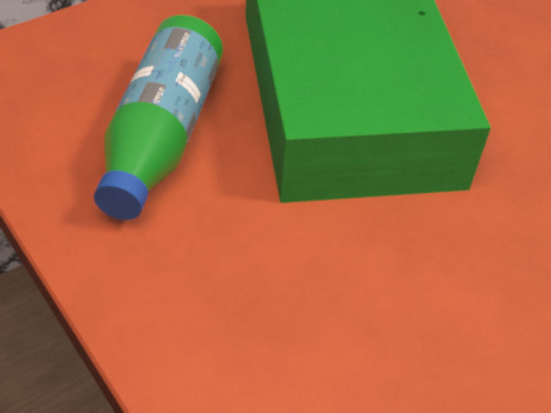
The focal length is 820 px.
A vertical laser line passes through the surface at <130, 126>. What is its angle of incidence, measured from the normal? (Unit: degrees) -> 24
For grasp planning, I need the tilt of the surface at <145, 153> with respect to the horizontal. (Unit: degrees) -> 37
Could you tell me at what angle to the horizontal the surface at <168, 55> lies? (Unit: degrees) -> 2
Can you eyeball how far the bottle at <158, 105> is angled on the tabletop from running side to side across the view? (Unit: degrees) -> 78
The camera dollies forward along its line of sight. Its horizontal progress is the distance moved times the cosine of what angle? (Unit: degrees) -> 49
